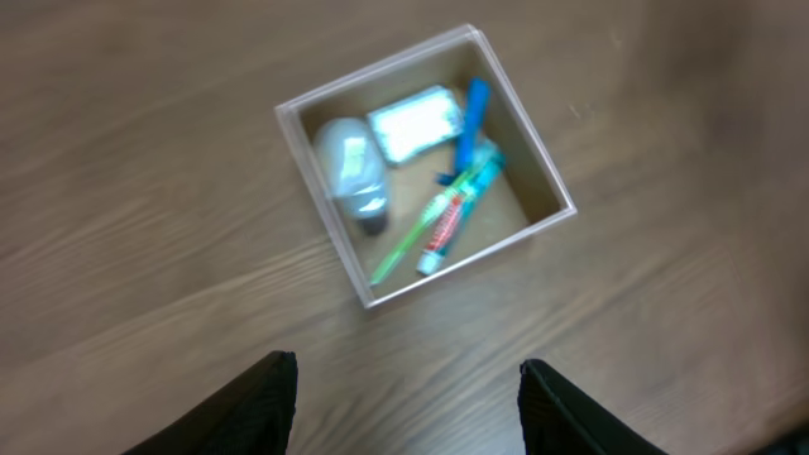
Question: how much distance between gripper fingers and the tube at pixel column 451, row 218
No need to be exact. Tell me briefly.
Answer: Something like 332 mm.

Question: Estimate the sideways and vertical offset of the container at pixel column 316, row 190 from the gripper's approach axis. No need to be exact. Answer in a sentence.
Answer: The gripper should go 75 mm to the left and 53 mm down.

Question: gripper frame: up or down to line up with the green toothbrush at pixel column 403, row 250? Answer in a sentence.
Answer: Shift down.

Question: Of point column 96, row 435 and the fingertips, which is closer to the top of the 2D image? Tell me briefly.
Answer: The fingertips are closer to the top edge than point column 96, row 435.

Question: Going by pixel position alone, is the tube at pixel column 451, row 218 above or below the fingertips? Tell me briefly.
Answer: In the photo, the tube at pixel column 451, row 218 is above the fingertips.

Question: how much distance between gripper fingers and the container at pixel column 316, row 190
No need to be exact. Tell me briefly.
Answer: Something like 275 mm.

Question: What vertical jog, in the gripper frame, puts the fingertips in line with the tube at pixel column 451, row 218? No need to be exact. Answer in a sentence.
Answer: In the gripper's frame, the vertical correction needed to align with the tube at pixel column 451, row 218 is 103 mm down.

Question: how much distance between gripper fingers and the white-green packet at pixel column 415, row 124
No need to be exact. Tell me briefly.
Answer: Something like 369 mm.

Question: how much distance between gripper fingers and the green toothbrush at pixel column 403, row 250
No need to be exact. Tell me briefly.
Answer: Something like 343 mm.

